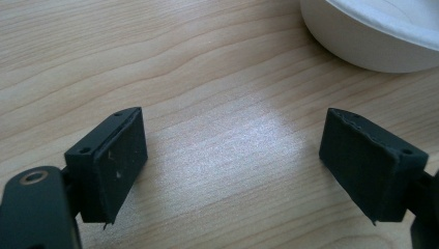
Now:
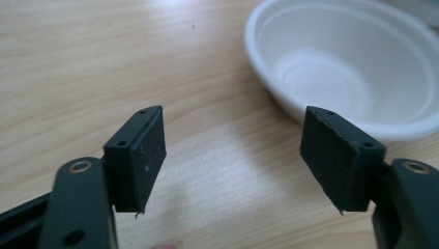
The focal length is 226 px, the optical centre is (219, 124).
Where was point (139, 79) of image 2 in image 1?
[135, 16]
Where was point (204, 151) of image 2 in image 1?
[223, 102]
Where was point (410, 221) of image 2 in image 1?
on the gripper
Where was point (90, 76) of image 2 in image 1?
[73, 14]
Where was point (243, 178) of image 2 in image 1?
[277, 135]
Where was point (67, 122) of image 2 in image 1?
[46, 71]
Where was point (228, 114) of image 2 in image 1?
[252, 55]
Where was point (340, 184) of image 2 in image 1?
on the gripper
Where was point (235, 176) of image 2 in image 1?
[266, 133]
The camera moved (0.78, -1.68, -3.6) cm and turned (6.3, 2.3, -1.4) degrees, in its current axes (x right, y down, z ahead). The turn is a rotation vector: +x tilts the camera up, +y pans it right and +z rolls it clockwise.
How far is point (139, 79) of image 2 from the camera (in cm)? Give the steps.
Match in image 1: (135, 16)
Lens distortion: small
With the camera's turn undone = (135, 16) rotated by (-6.3, -2.3, 1.4) degrees = (131, 42)
Parallax in y = 42 - 79 = -37 px
Pixels from centre = 42 - 124 = -82 px
Depth = (focal length * move down - pixels from centre * move ahead) / parallax = (226 * (-1.68) - (-82) * (-3.6)) / (-37) = (-379.68 - 295.2) / (-37) = -674.88 / (-37) = 18.2 cm
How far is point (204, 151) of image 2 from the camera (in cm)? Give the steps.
Match in image 1: (223, 102)
Lens distortion: small
With the camera's turn undone = (223, 102) rotated by (-6.3, -2.3, 1.4) degrees = (214, 127)
Parallax in y = 127 - 151 = -24 px
Pixels from centre = 127 - 124 = 3 px
Depth = (focal length * move down - pixels from centre * move ahead) / parallax = (226 * (-1.68) - 3 * (-3.6)) / (-24) = (-379.68 - (-10.8)) / (-24) = -368.88 / (-24) = 15.4 cm
